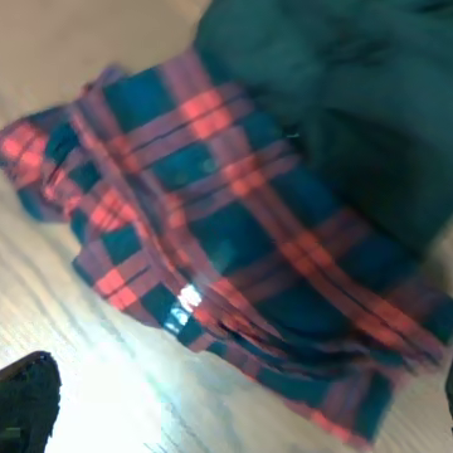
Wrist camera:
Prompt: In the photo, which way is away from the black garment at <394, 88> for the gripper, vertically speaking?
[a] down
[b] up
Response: a

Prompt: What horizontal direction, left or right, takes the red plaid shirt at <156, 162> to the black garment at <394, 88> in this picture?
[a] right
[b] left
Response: a

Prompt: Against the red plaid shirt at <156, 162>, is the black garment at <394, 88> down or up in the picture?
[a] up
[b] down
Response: a

